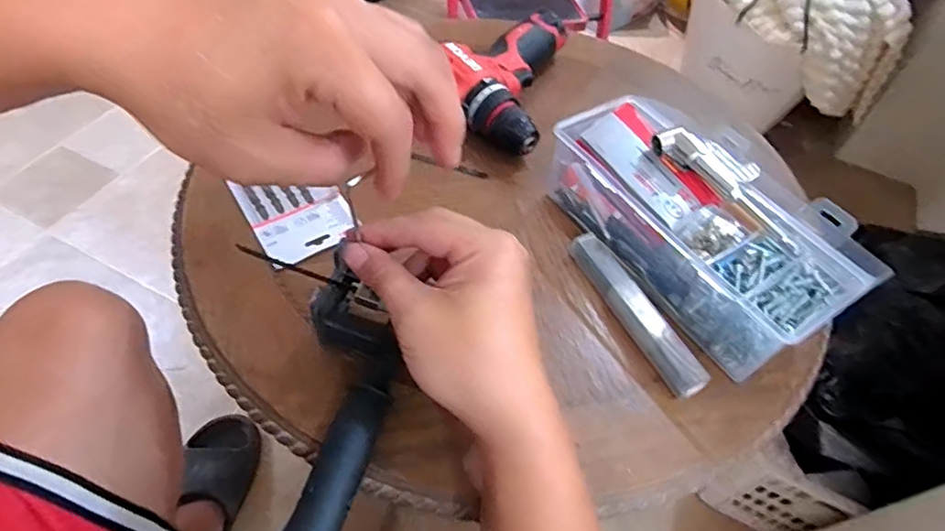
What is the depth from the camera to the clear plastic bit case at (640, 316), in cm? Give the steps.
Edges: (576, 237), (697, 392)
True size across the line of sight ≈ 15.3 cm
Size in pixels = √((697 − 576)² + (392 − 237)²) = 197 px
Focal length ≈ 550 px
Distance from the camera = focal length × true size ÷ size in pixels = 550 × 15.3 ÷ 197 = 42.7 cm
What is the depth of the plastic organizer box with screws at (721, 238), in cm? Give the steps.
Edges: (592, 108), (816, 332)
True size across the line of sight ≈ 25.4 cm
Size in pixels = √((816 − 592)² + (332 − 108)²) = 317 px
Distance from the camera = focal length × true size ÷ size in pixels = 550 × 25.4 ÷ 317 = 44.1 cm
